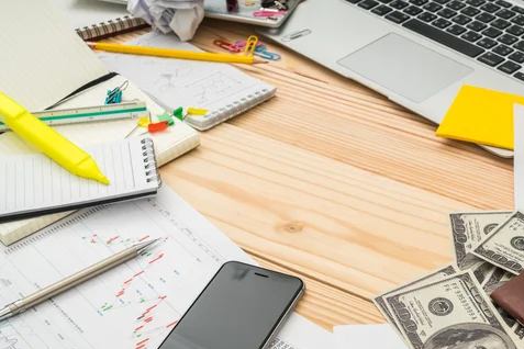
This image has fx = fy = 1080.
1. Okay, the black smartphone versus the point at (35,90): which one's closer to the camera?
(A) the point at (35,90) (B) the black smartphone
(B) the black smartphone
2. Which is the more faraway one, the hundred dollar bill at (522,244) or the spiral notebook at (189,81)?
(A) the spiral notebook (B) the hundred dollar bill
(A) the spiral notebook
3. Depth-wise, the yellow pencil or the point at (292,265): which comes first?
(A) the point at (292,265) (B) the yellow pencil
(A) the point at (292,265)
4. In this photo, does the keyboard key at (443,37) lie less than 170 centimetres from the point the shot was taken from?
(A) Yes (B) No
(A) Yes
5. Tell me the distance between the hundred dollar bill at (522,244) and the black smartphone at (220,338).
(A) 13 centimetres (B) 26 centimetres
(B) 26 centimetres
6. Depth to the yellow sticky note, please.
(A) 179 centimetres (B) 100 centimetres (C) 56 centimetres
(B) 100 centimetres
